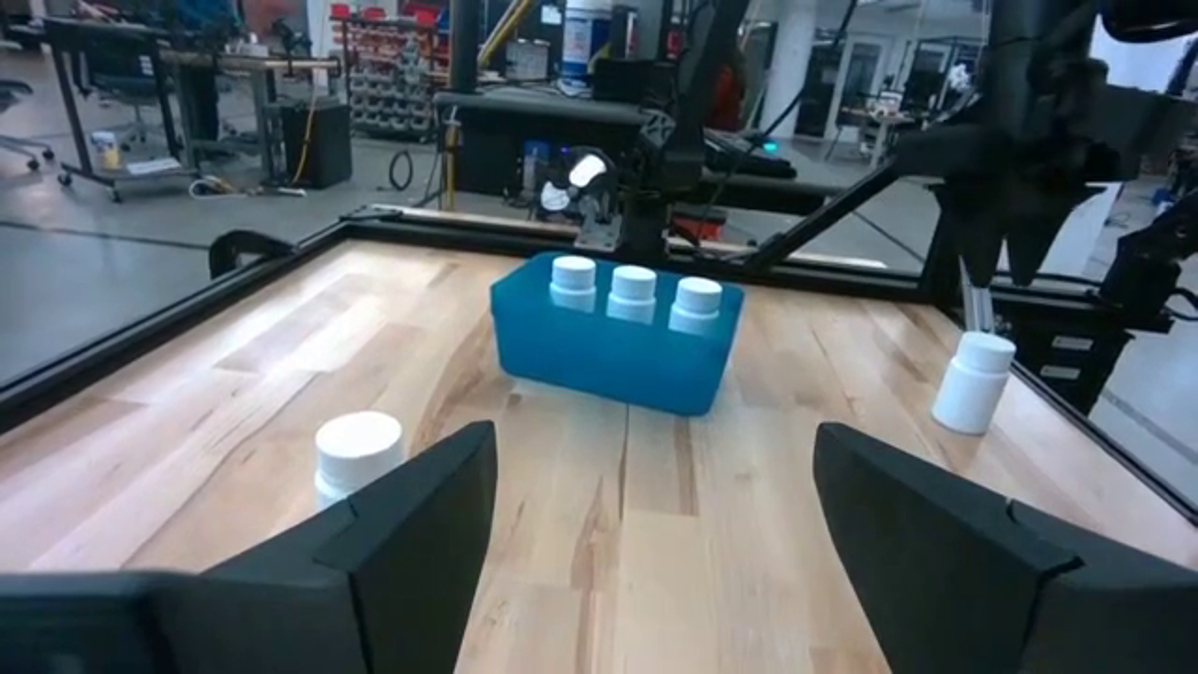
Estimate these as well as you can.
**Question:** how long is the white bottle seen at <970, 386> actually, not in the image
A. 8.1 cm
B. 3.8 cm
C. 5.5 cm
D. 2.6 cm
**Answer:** A.

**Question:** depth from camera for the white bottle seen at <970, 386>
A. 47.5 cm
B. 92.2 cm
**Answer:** A.

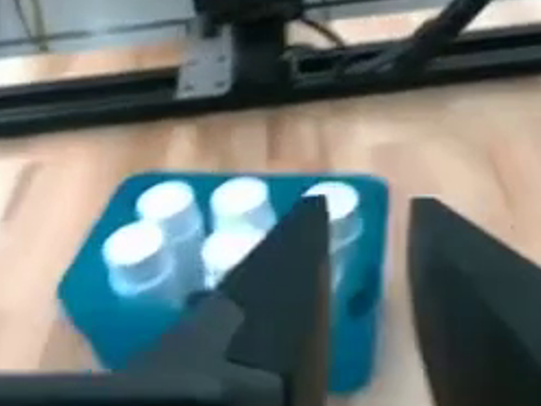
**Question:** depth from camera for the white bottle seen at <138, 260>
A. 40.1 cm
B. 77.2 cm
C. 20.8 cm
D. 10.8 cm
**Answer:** A.

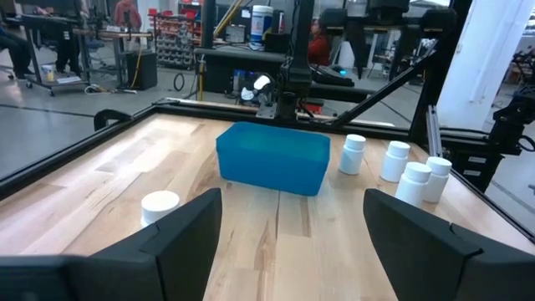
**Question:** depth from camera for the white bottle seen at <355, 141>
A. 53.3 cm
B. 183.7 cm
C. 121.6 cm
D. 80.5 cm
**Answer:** A.

